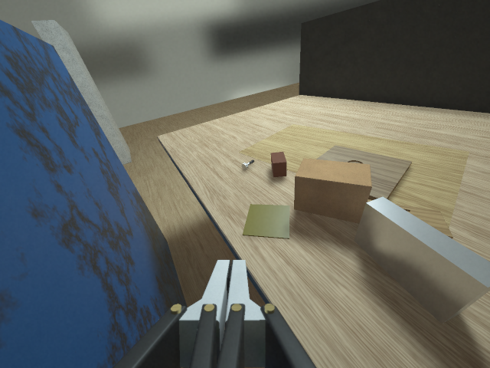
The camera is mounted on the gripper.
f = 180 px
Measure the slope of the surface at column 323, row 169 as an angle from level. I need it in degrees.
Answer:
0
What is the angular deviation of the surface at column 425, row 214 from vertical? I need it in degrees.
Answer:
90
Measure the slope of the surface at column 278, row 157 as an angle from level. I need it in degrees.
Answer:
0
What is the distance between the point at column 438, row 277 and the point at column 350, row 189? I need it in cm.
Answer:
12.9
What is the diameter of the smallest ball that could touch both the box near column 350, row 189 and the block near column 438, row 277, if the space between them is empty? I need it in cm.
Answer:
2.1
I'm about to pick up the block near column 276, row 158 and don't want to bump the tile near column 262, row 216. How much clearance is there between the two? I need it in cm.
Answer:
10.0
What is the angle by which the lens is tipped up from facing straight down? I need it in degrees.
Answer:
55
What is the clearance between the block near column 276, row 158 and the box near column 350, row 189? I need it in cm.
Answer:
6.1
